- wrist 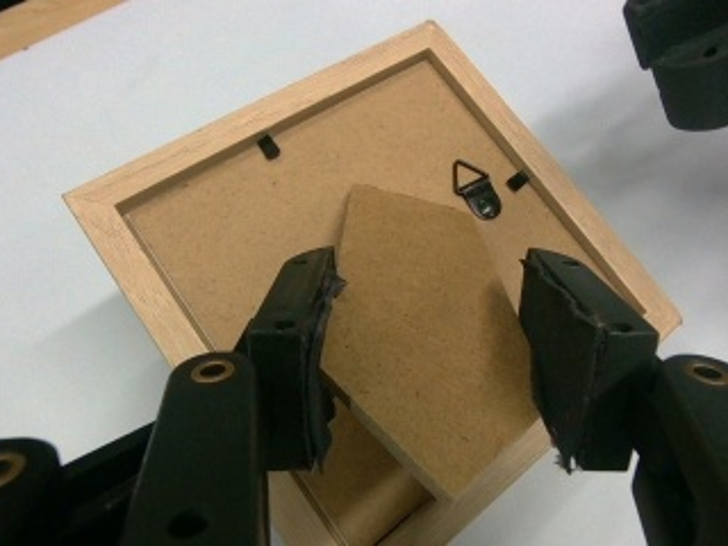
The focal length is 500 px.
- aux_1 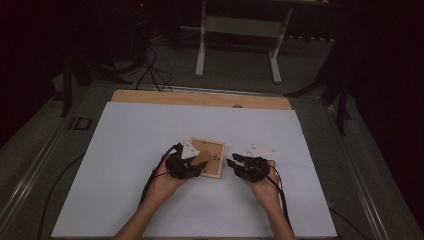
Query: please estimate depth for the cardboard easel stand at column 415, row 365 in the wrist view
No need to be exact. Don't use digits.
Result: Nine centimetres.
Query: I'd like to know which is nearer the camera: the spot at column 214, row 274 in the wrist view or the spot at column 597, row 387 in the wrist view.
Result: The spot at column 597, row 387 in the wrist view.
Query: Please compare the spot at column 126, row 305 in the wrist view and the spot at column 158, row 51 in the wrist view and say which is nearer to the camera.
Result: The spot at column 126, row 305 in the wrist view.
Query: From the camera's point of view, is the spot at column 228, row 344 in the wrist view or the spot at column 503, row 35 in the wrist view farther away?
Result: The spot at column 503, row 35 in the wrist view.
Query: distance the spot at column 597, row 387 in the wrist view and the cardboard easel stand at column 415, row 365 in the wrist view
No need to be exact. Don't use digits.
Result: Three centimetres.
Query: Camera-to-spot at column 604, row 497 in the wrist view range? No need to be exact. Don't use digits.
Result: Fourteen centimetres.
